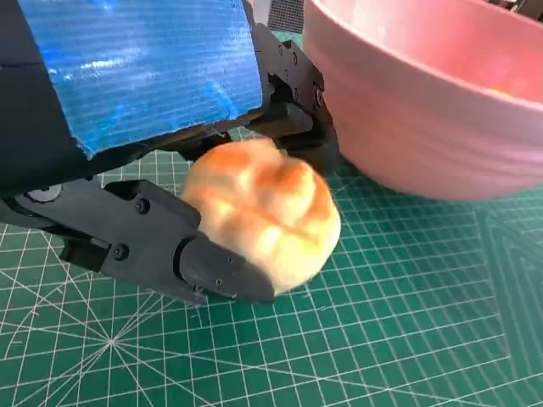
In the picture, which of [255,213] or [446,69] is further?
[446,69]

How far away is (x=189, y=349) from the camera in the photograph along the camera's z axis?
129 millimetres

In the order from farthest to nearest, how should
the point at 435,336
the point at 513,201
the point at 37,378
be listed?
the point at 513,201 > the point at 435,336 > the point at 37,378

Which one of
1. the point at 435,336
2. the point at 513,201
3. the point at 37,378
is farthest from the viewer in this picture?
the point at 513,201

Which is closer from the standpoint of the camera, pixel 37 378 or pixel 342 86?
pixel 37 378

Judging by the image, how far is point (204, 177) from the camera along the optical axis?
0.13 m

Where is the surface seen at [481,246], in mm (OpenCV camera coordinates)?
(129, 25, 201)

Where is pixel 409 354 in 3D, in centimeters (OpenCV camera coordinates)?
(6.1, 6.5, 14.5)

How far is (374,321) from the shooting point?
0.15 m

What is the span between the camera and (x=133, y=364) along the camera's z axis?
4.77 inches

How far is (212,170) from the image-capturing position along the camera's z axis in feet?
0.43

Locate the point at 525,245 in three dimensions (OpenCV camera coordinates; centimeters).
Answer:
(16.2, 2.5, 20.9)

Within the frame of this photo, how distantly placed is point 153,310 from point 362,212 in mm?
128

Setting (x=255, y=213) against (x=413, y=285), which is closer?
(x=255, y=213)

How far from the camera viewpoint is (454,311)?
165mm

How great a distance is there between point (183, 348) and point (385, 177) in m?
0.14

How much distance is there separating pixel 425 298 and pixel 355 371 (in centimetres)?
5.8

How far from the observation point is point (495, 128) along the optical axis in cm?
13.6

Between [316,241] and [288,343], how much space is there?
46 millimetres

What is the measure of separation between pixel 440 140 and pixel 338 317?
0.307 feet

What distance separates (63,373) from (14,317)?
29 millimetres

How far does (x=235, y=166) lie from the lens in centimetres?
13.0

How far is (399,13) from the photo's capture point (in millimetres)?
253
